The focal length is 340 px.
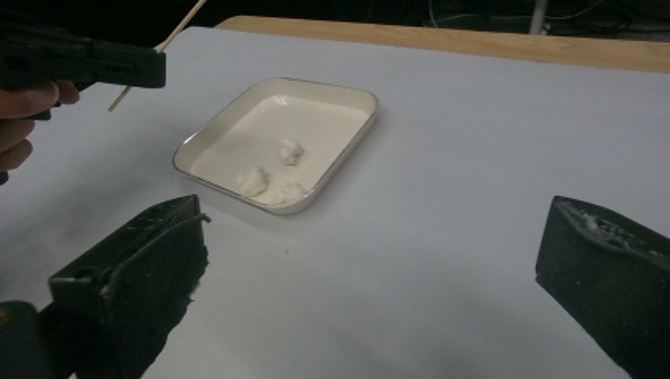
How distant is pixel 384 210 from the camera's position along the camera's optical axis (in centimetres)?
24.2

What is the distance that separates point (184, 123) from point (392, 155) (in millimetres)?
238

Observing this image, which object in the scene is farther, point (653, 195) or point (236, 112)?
point (236, 112)

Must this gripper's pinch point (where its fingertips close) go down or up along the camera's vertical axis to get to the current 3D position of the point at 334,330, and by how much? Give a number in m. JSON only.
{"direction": "down", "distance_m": 0.072}

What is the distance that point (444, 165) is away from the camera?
261mm

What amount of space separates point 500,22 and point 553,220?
1973mm

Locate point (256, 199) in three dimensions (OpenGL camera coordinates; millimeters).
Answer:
(-61, -8, -271)

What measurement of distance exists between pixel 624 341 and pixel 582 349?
0.125m

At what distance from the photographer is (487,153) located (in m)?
0.261

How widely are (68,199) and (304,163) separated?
0.230 m

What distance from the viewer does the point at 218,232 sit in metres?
0.257

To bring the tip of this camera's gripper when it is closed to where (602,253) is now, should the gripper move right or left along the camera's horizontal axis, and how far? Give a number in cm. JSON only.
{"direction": "right", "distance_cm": 4.5}

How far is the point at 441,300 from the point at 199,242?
0.496ft

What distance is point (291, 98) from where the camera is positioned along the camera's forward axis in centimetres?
36.5

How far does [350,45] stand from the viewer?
432 millimetres

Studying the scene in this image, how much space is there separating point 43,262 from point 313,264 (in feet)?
0.731

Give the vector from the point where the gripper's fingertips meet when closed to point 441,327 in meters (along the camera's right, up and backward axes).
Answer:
(0.048, -0.067, -0.069)

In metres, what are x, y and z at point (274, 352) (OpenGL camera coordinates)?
(-0.033, -0.091, -0.189)

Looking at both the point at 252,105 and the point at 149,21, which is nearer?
the point at 252,105

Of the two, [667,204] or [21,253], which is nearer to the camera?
[667,204]

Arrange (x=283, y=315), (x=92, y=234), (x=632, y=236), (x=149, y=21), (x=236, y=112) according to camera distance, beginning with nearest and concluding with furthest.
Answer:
(x=632, y=236) → (x=283, y=315) → (x=92, y=234) → (x=236, y=112) → (x=149, y=21)

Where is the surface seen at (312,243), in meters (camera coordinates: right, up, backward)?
(-0.015, -0.037, -0.234)

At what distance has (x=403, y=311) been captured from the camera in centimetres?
19.1

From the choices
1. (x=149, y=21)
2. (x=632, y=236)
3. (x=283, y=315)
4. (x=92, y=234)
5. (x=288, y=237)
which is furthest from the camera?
(x=149, y=21)

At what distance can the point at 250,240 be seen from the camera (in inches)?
9.70

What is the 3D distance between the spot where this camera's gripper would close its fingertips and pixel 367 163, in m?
0.169

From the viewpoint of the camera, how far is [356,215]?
244mm
